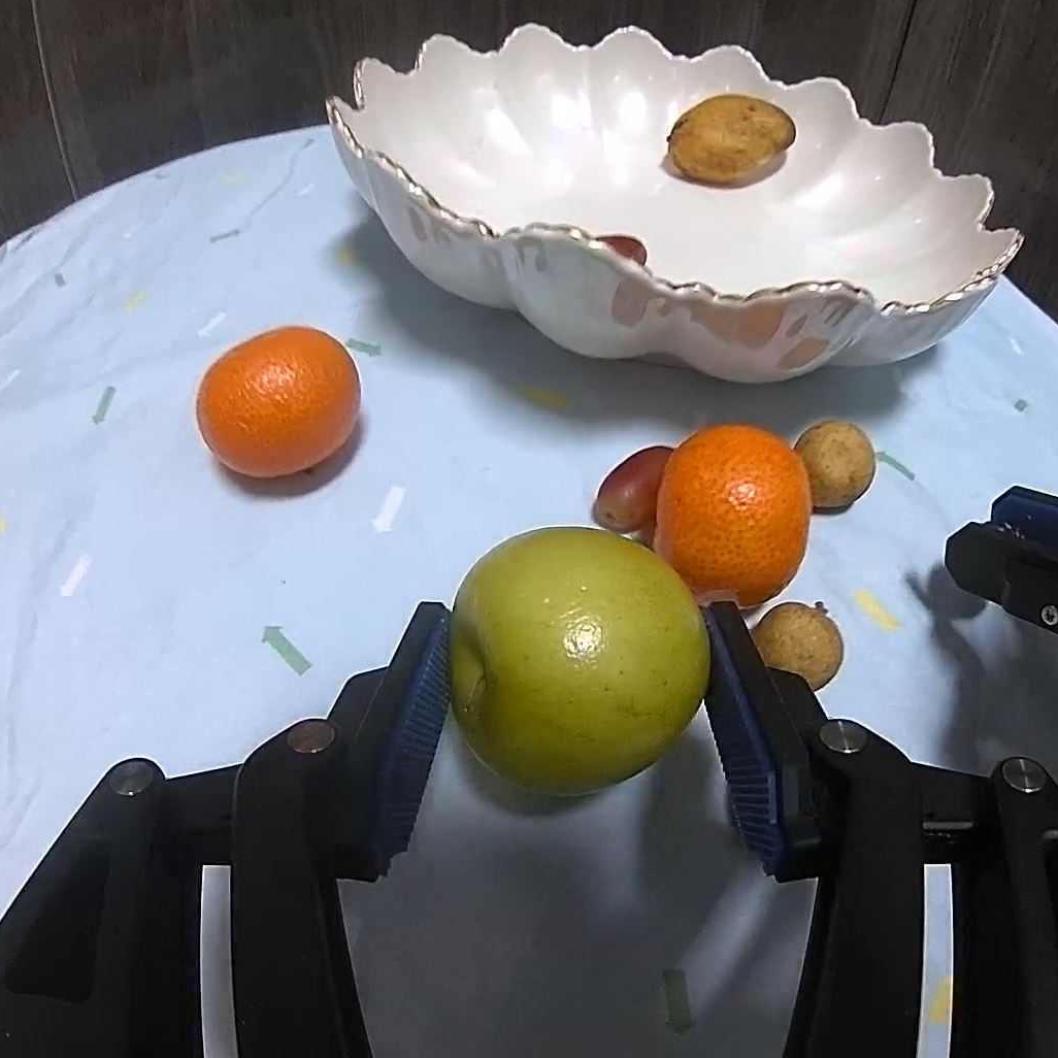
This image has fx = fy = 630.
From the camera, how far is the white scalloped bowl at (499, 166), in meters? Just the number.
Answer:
0.295
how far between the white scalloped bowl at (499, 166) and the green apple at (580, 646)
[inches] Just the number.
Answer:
10.7
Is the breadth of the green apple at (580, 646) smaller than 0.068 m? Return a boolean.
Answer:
true
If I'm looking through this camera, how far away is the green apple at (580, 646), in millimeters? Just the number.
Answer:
89
